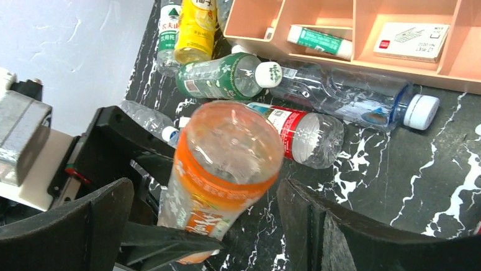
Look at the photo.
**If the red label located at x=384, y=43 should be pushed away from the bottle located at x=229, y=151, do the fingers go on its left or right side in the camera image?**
left

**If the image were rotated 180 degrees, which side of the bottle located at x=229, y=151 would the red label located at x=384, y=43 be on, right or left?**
left

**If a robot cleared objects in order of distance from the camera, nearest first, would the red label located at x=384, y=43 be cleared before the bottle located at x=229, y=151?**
no

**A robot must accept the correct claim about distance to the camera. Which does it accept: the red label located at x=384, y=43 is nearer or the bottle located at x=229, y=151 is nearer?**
the bottle is nearer

